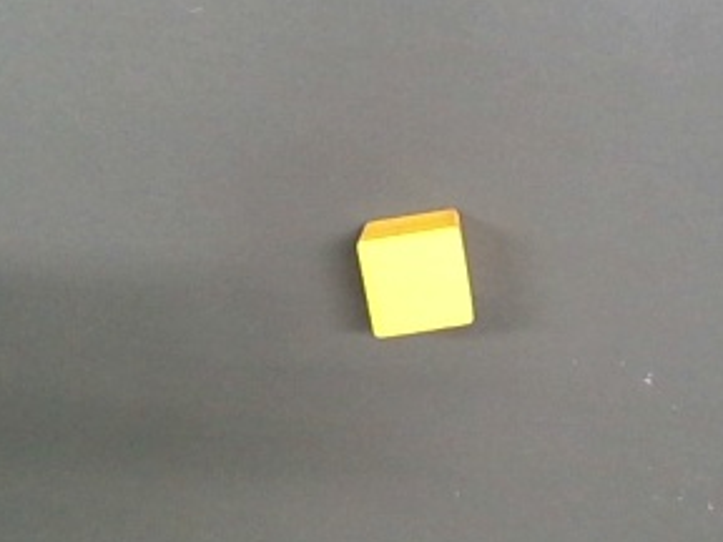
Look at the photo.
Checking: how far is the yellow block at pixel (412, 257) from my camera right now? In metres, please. ~0.470 m
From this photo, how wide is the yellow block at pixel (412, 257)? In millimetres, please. ~50 mm
